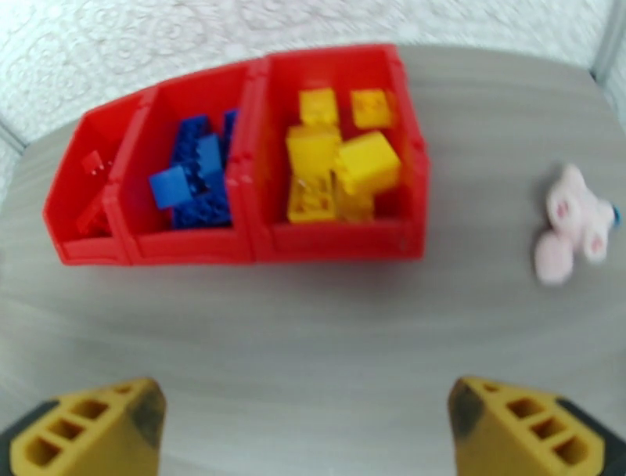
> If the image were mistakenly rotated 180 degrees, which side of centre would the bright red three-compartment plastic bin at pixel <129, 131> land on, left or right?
Right.
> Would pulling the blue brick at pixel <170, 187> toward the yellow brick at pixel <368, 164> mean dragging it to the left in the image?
No.
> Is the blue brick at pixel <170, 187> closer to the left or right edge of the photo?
Left.
